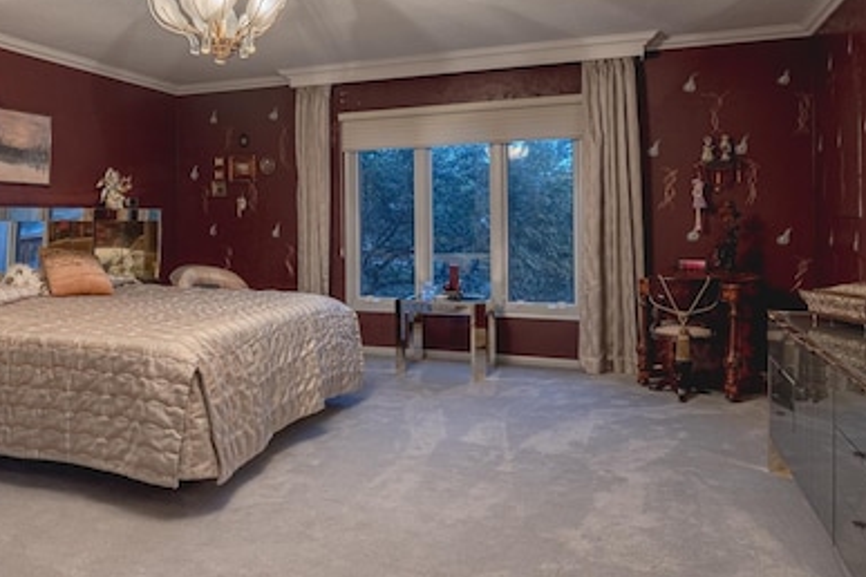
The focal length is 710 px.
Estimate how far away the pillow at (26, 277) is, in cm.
469.9
